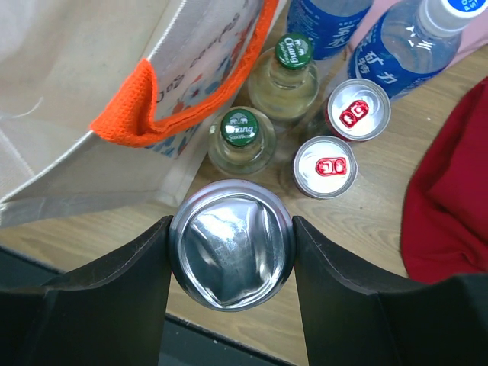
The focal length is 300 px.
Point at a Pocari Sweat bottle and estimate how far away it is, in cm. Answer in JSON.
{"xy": [414, 41], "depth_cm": 20.2}
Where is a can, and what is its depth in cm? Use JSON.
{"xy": [354, 114], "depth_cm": 24.3}
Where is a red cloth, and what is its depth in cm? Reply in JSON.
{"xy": [444, 224], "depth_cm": 35.2}
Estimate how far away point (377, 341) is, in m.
0.057
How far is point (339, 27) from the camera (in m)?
0.229
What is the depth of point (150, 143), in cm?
14.9
